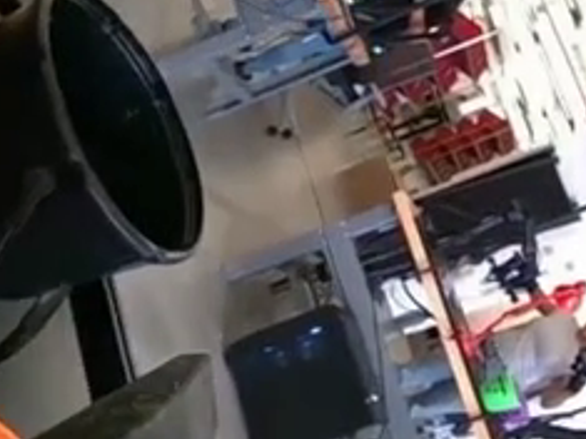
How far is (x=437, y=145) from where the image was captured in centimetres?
450.8

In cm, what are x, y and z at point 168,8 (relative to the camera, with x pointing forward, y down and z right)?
(395.0, -99.5, -57.5)

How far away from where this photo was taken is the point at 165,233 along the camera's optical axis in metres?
0.549

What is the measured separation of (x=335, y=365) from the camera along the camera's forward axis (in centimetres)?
298.3

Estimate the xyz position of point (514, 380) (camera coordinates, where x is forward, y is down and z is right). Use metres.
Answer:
(3.183, 0.651, 0.904)

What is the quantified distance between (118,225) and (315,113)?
481.4cm

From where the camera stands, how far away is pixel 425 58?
4097 mm

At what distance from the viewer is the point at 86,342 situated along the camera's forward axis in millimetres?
632

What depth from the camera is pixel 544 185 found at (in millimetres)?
3530

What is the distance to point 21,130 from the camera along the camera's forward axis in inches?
16.96

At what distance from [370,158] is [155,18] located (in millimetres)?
1765

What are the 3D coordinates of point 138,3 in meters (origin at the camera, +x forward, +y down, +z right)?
(3.645, -0.937, -0.659)

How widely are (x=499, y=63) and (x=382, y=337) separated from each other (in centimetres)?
238.1

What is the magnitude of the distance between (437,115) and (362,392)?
6.860ft

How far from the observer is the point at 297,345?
3.045 metres

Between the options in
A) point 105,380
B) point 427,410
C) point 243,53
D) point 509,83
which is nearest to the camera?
point 105,380

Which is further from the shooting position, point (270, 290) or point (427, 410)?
point (270, 290)

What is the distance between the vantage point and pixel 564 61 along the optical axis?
15.746 ft

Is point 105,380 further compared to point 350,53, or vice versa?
point 350,53

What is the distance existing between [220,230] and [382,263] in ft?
2.389

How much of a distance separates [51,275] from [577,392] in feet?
10.602

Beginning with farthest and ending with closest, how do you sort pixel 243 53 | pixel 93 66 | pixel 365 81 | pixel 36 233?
pixel 365 81 → pixel 243 53 → pixel 93 66 → pixel 36 233

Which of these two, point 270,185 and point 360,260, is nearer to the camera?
point 360,260
